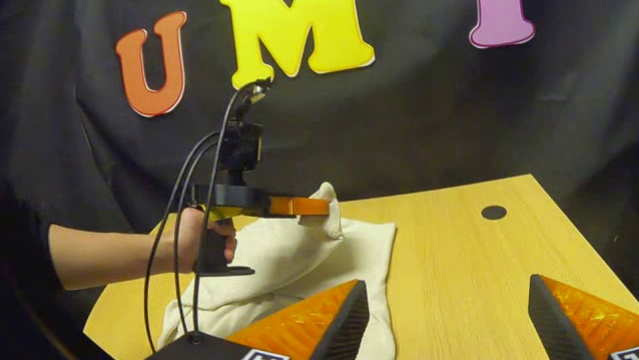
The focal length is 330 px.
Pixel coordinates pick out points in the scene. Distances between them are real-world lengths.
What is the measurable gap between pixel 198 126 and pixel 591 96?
41.28 inches

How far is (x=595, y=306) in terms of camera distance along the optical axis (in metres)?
0.083

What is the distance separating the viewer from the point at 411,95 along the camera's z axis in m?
0.683

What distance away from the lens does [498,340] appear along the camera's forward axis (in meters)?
0.337

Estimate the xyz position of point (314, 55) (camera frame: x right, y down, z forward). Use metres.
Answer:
(-0.027, -0.316, 0.698)

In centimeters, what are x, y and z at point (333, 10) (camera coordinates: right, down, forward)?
(-0.1, -42.2, 63.9)

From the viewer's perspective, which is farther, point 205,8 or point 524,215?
point 205,8

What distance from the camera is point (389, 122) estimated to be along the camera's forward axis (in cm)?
72.9

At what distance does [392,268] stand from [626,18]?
0.859 m

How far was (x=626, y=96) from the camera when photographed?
0.489 metres

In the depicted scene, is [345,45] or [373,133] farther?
[373,133]

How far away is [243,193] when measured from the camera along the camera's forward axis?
368mm

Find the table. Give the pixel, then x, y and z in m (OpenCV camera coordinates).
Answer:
(478,319), at (0.203, 0.236, 0.384)

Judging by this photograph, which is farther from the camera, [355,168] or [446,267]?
[355,168]

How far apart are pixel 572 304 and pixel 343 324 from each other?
0.304 feet

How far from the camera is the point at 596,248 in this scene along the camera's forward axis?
721 millimetres

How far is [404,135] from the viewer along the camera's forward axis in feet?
2.414

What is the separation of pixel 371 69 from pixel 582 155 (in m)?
0.594
